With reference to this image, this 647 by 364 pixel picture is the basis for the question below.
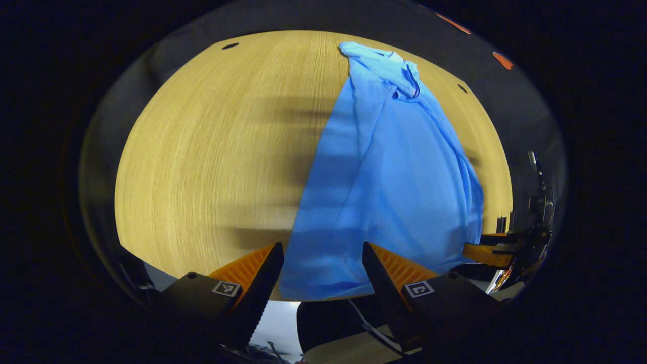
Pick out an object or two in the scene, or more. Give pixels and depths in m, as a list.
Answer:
- blue shirt [389, 187]: 0.198 m
- collar [404, 76]: 0.249 m
- round wooden table [213, 151]: 0.178 m

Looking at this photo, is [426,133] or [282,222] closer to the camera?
[282,222]

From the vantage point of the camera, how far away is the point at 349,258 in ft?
0.569

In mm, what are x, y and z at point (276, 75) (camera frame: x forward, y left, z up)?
(219, 85, 231)

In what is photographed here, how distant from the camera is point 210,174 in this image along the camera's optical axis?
17.2 cm

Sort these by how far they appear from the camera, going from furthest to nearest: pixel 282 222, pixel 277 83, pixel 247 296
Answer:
1. pixel 277 83
2. pixel 282 222
3. pixel 247 296

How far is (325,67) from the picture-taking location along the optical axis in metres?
0.238

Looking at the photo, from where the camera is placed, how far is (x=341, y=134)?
206mm

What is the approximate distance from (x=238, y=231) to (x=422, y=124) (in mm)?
336

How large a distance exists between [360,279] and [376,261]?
0.282 ft

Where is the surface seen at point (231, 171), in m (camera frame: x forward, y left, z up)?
(0.178, 0.114, 0.022)

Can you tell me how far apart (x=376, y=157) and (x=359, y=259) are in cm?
14.9

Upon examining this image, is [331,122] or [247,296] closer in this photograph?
[247,296]

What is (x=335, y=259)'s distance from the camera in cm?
17.2

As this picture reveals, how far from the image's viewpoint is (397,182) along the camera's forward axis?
0.201 m

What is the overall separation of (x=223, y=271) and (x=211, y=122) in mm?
229

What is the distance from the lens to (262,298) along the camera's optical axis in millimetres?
80

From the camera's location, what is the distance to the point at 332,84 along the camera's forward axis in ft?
0.749
